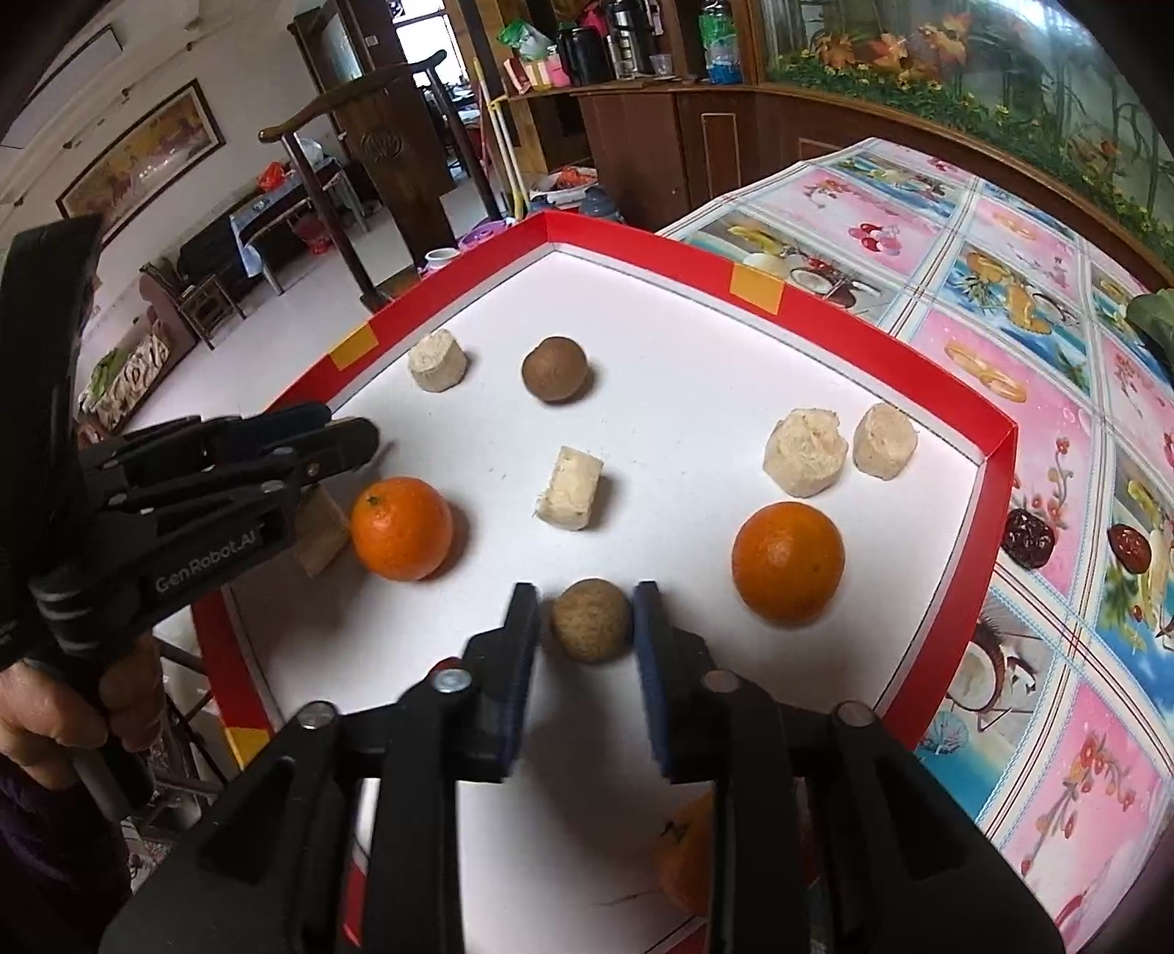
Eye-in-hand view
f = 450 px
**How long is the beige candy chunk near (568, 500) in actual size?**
0.022m

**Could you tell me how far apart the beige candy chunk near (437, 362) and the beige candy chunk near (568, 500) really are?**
0.089m

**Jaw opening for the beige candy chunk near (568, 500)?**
0.013m

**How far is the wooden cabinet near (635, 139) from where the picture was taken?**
1.098m

